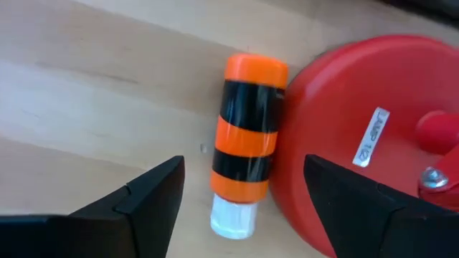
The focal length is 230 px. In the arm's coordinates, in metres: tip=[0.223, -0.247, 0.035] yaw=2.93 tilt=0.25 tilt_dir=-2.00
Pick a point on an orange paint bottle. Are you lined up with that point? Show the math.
Orange paint bottle: at (246, 143)
Where the gripper would land: (247, 159)
Gap right in the image ≈ -0.001 m
Gap up in the image ≈ 0.008 m
Image right, in the arm's axes = (cos(yaw), sin(yaw)) = (cos(2.93), sin(2.93)) = (-0.978, 0.210)
Image up, in the arm's axes = (-sin(yaw), cos(yaw)) = (-0.210, -0.978)
Move = gap right × image right + gap up × image up = -0.001 × (-0.978, 0.210) + 0.008 × (-0.210, -0.978) = (-0.001, -0.008) m
New position = tip + move = (0.223, -0.247) + (-0.001, -0.008) = (0.222, -0.255) m
Distance to move = √((-0.001)² + (-0.008)²) = 0.008 m
Lined up (within 0.02 m)? 0.008 < 0.02, so yes
